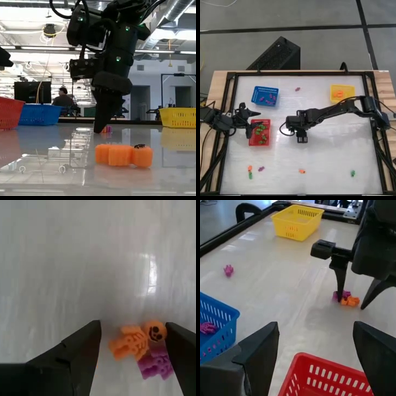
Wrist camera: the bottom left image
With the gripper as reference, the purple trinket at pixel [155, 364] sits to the right.
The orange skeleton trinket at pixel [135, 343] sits 1 cm from the gripper's fingertips.
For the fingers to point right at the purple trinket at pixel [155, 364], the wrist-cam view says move down.
